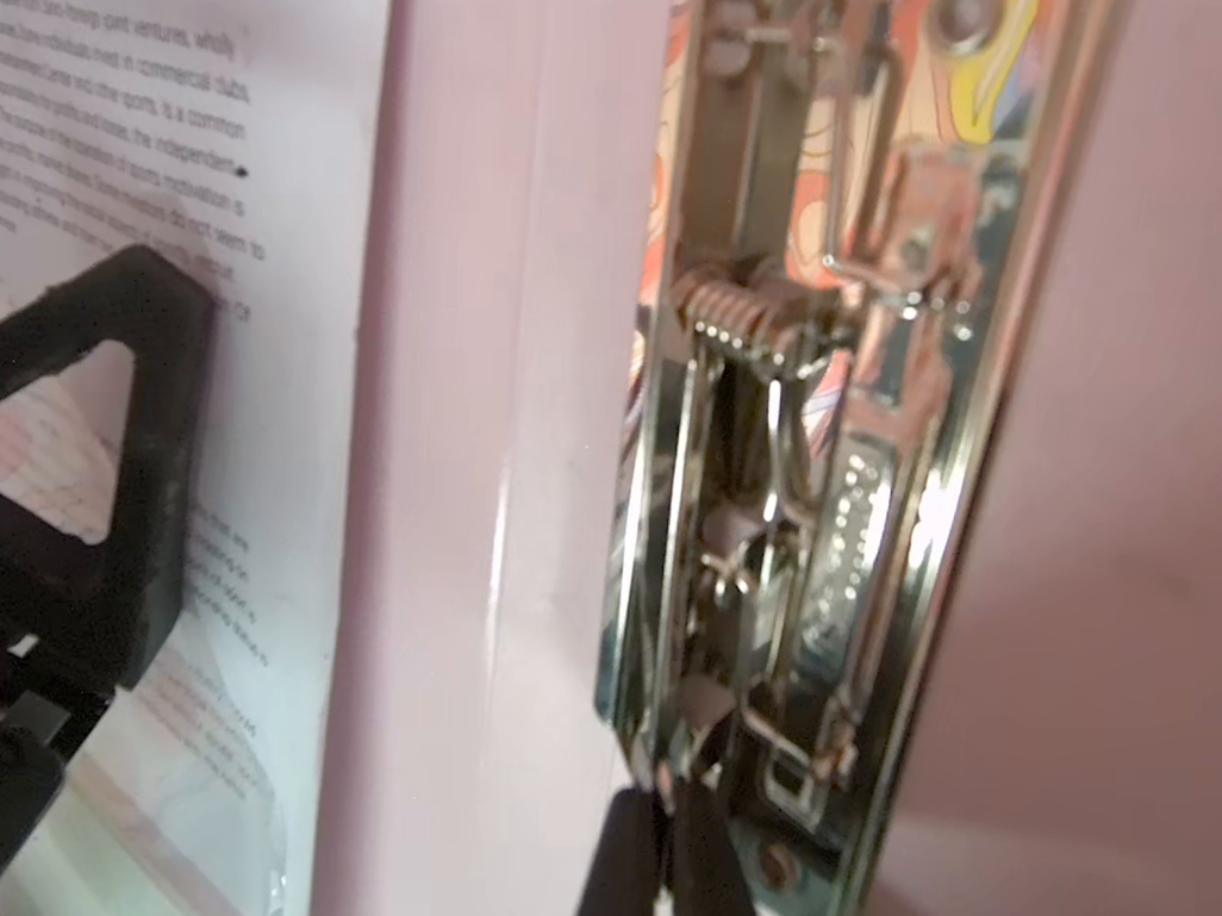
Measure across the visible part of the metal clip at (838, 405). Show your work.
Physical size: about 3.4 cm
Edges: (633, 347), (990, 449)
Size in pixels = sqrt((990 - 633)^2 + (449 - 347)^2) = 371 px
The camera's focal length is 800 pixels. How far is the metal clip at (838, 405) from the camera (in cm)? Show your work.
Distance = focal length * physical size / size in pixels = 800 * 3.4 / 371 = 7.3 cm
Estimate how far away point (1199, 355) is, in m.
0.060
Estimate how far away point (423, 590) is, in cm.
11.7
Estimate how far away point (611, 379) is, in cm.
9.2
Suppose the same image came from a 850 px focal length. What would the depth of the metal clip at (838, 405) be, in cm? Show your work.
Distance = focal length * physical size / size in pixels = 850 * 3.4 / 371 = 7.8 cm
